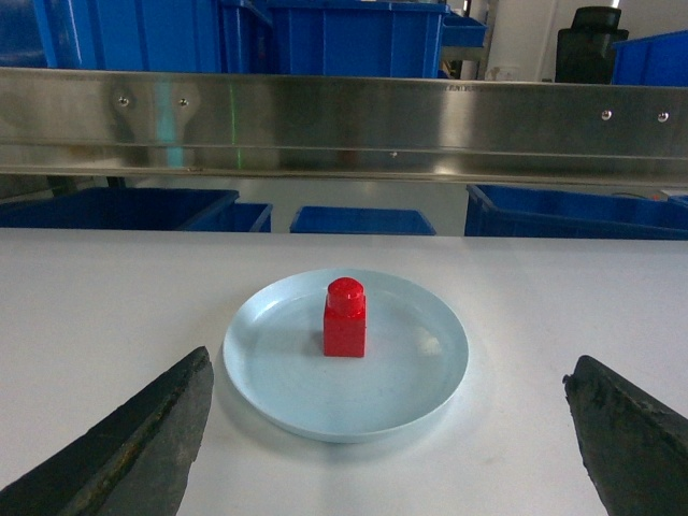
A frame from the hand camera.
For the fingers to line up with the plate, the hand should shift 3.0 cm left.
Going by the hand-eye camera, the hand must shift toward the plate down.
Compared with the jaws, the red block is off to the left.
